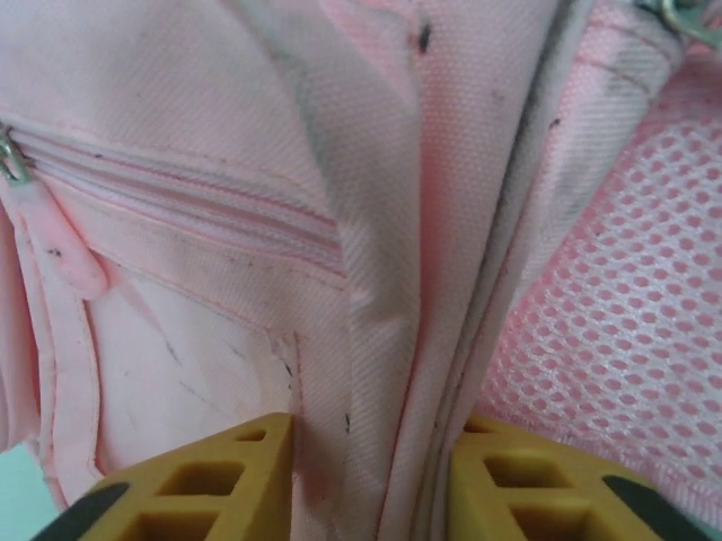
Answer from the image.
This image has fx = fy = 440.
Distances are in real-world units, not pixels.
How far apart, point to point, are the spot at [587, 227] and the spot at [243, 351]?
0.072 m.

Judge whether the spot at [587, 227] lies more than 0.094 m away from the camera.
No.

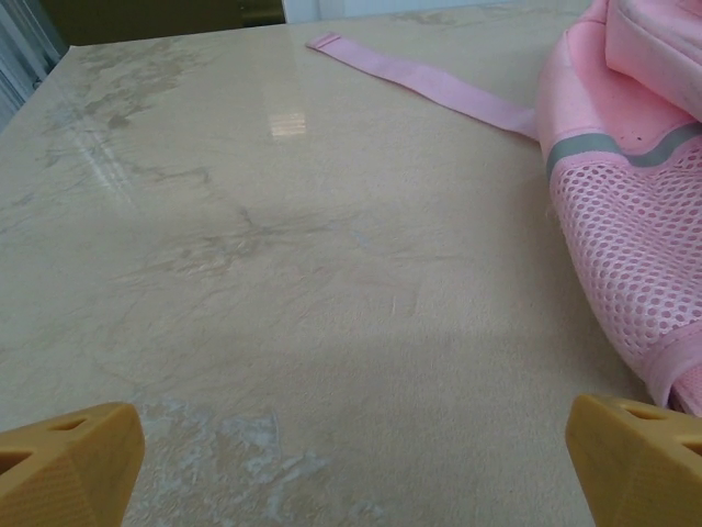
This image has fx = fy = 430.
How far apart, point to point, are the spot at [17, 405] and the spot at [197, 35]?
0.335 m.

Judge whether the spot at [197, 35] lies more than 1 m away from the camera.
No.

